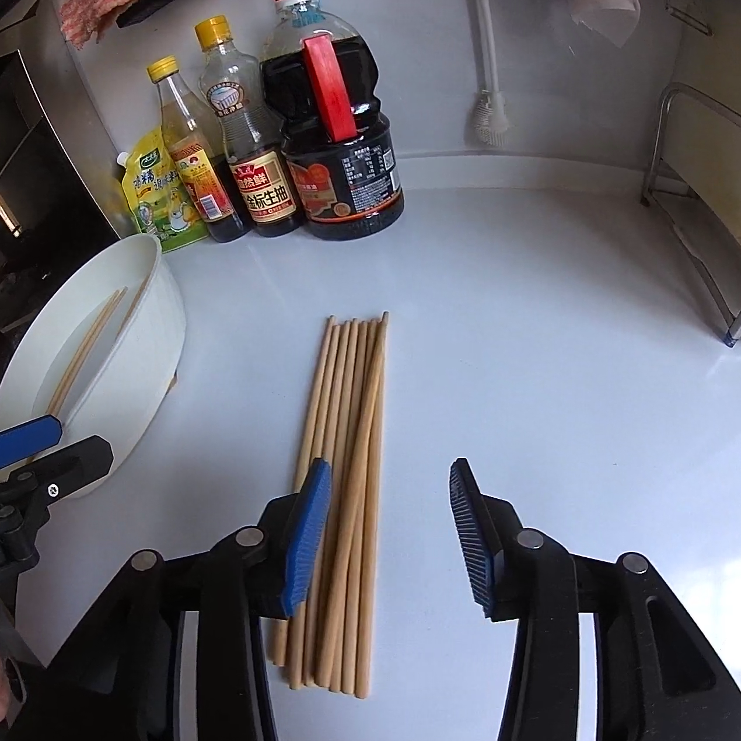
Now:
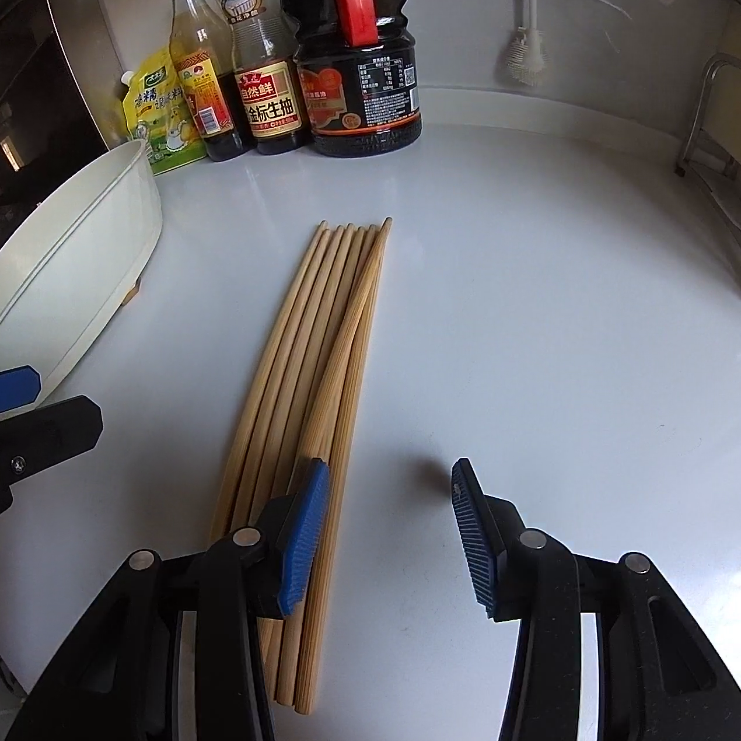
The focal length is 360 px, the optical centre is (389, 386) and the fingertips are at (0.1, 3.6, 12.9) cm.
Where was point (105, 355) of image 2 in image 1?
[158, 434]
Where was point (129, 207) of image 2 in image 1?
[159, 310]
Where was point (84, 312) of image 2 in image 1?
[137, 404]
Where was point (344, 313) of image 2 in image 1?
[361, 400]
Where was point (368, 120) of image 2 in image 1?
[356, 207]
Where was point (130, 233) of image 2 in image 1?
[163, 332]
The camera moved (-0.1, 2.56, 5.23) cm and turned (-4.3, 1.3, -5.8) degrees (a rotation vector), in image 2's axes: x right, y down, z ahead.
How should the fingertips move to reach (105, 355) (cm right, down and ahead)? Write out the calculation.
Same point in image 1: (158, 434)
Lens distortion: too large to triangulate
Depth ≈ 18.1 cm
Right of the camera ≈ -18.7 cm
Down from the camera ≈ -2.1 cm
From the fingertips = (right, down, depth) − fingertips = (-18.7, -2.1, 18.1) − (0.1, 3.6, 12.9) = (-18.8, -5.7, 5.2) cm
Between the fingers? no
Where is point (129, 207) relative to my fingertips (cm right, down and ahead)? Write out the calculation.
Same point in image 1: (159, 310)
Lens distortion: too large to triangulate
Depth ≈ 16.9 cm
Right of the camera ≈ -17.3 cm
Down from the camera ≈ -11.9 cm
From the fingertips = (right, down, depth) − fingertips = (-17.3, -11.9, 16.9) − (0.1, 3.6, 12.9) = (-17.4, -15.5, 4.0) cm
Between the fingers? no
